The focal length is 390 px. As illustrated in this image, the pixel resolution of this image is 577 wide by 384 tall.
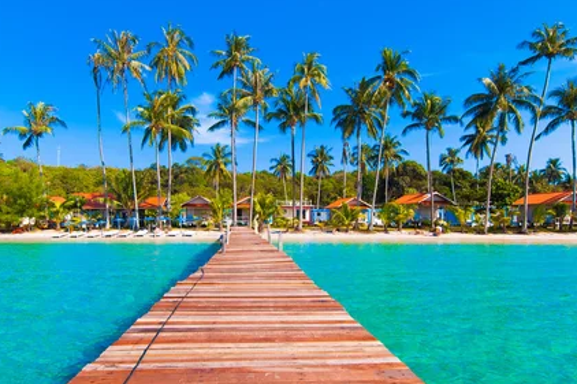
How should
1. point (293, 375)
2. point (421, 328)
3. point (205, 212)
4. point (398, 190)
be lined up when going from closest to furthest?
point (293, 375), point (421, 328), point (205, 212), point (398, 190)

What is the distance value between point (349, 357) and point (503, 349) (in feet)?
16.4

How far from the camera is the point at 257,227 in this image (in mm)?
30484

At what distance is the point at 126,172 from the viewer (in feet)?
121

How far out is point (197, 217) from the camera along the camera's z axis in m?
38.0

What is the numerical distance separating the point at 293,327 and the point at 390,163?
51441 mm

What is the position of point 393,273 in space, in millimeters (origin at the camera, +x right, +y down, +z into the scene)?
(4040, 3221, 15553)

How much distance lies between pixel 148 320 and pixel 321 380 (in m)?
2.95

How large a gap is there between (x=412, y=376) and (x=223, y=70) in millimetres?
31738

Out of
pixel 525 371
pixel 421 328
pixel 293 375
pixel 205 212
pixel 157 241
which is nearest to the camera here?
pixel 293 375

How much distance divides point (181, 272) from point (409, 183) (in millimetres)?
49690

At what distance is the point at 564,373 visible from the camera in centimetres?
659

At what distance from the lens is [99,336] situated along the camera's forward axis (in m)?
7.65

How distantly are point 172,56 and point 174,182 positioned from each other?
31.1m

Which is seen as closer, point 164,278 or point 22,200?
point 164,278

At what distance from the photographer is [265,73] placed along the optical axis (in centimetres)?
3345

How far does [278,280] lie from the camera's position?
28.1 feet

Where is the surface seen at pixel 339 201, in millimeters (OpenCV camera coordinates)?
(6138, 1211, 48501)

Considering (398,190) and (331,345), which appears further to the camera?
(398,190)

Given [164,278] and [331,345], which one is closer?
[331,345]

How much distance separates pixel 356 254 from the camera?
21131 millimetres

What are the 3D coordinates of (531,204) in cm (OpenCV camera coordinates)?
(2679, 143, 4569)

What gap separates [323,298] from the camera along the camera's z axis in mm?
6851
